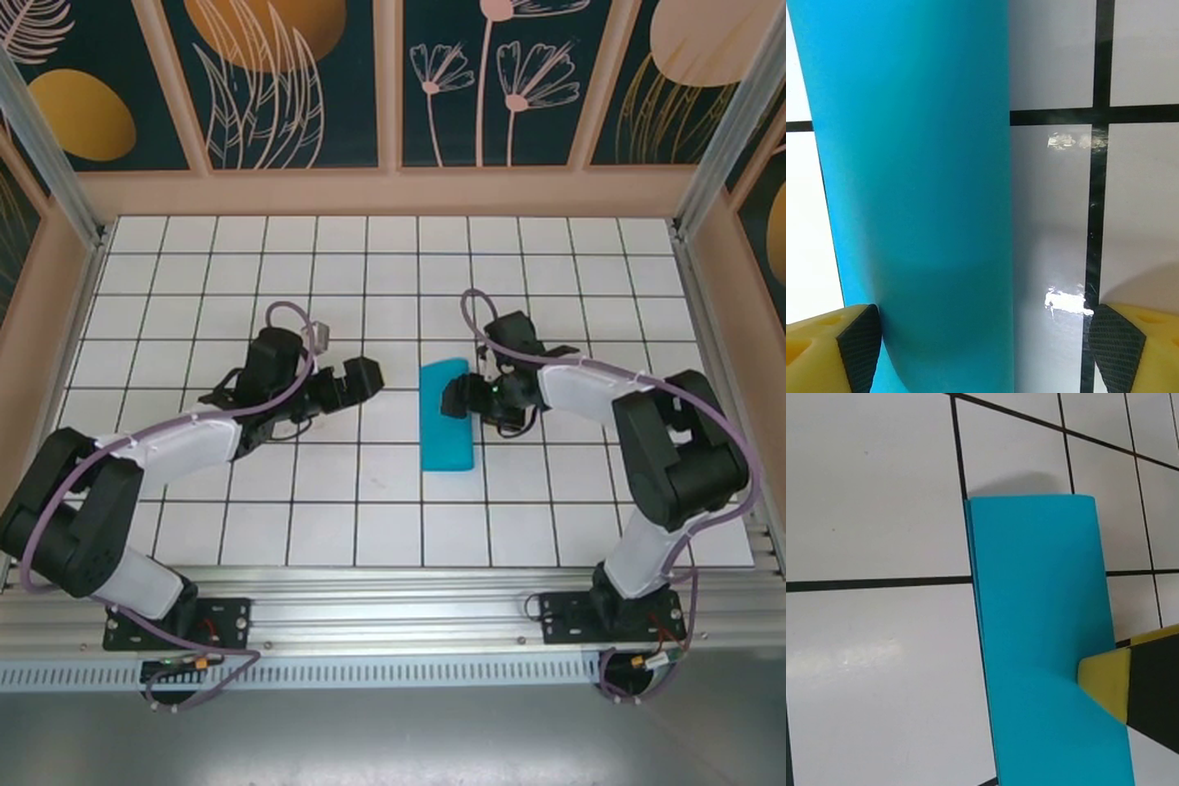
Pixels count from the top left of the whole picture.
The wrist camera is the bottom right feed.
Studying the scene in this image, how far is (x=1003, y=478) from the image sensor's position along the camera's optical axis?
0.847 feet

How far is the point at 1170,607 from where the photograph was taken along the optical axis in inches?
15.15

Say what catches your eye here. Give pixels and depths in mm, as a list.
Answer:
- sheet (1040,602): 245 mm

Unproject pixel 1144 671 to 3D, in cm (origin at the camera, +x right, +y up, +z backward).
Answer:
(7.5, -3.8, -20.9)

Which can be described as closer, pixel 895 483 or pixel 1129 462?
pixel 895 483

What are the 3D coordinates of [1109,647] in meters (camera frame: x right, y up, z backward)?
(0.074, -0.034, -0.263)

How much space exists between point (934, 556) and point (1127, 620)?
178mm

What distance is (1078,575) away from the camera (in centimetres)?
25.4

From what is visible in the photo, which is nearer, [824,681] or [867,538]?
[824,681]

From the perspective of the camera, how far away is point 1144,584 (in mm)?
358

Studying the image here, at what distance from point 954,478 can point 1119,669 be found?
125mm

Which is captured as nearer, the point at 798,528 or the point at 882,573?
the point at 798,528

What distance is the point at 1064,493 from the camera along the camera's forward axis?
11.74 inches

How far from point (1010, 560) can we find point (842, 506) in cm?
9.2

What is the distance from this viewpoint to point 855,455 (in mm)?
194

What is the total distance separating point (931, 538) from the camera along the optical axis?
0.711 ft

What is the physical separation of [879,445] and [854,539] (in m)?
0.047

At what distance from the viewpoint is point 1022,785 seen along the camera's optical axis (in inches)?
9.06
